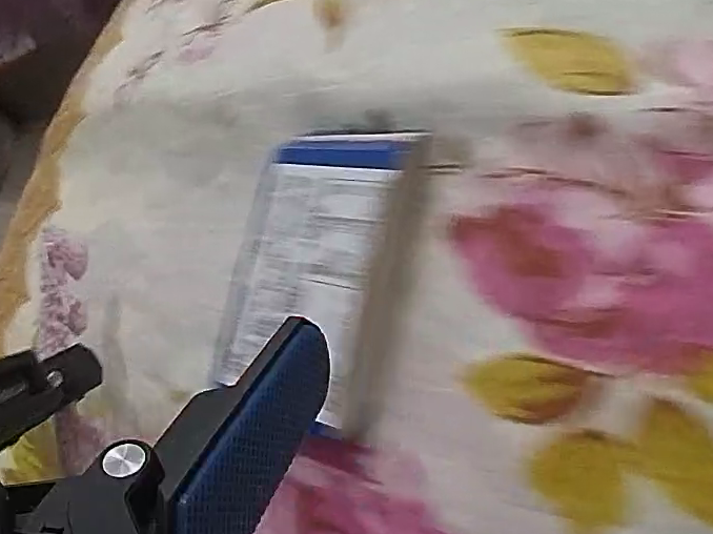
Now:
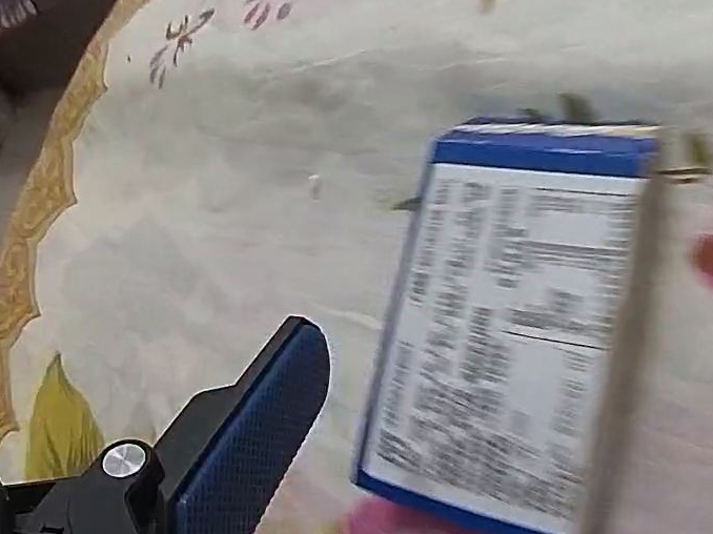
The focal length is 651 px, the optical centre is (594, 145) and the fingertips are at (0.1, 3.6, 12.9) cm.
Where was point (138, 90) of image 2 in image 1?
[107, 117]
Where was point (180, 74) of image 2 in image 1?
[135, 103]
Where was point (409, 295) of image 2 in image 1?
[252, 256]
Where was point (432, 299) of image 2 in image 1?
[262, 257]
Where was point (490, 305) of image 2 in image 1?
[297, 260]
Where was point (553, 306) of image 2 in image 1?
[333, 260]
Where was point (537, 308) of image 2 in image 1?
[324, 262]
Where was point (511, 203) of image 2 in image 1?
[317, 189]
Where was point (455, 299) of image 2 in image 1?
[277, 256]
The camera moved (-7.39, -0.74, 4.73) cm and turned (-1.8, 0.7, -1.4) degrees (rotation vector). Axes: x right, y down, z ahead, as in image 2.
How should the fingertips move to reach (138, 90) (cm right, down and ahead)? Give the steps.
In image 1: (107, 117)
Lens distortion: too large to triangulate
Depth: about 24.9 cm
Right of the camera: about -21.4 cm
Down from the camera: about -2.6 cm
From the fingertips = (right, down, depth) - fingertips = (-21.4, -2.6, 24.9) - (0.1, 3.6, 12.9) = (-21.5, -6.2, 12.0) cm
Would the fingertips close on that exact spot? no
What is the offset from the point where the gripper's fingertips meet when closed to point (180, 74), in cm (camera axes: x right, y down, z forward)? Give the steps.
In image 1: (135, 103)
Lens distortion: too large to triangulate
Depth: about 23.6 cm
Right of the camera: about -17.7 cm
Down from the camera: about -3.1 cm
From the fingertips = (right, down, depth) - fingertips = (-17.7, -3.1, 23.6) - (0.1, 3.6, 12.9) = (-17.8, -6.7, 10.7) cm
Would the fingertips close on that exact spot? no
